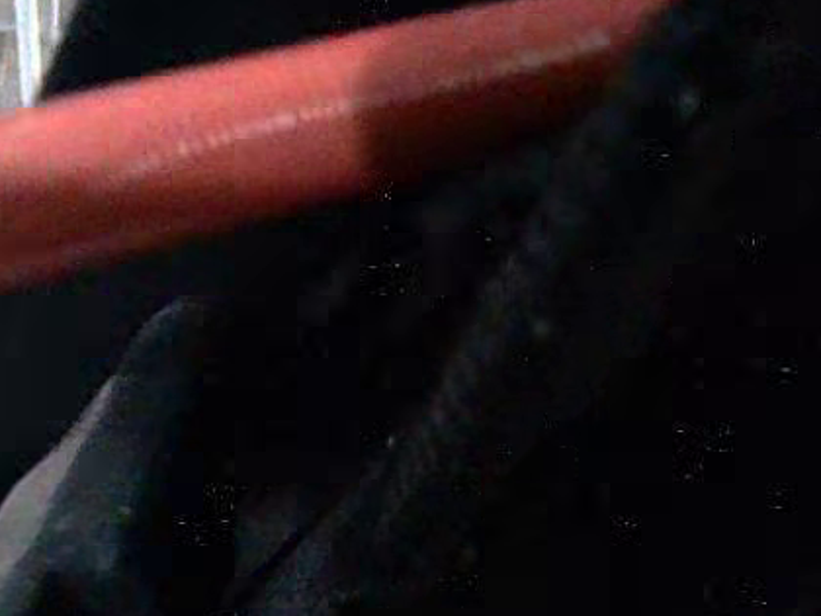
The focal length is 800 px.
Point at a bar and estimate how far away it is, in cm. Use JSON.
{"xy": [223, 151], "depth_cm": 6.2}
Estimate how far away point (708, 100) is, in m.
0.07
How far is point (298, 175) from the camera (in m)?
0.06
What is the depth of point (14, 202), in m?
0.06
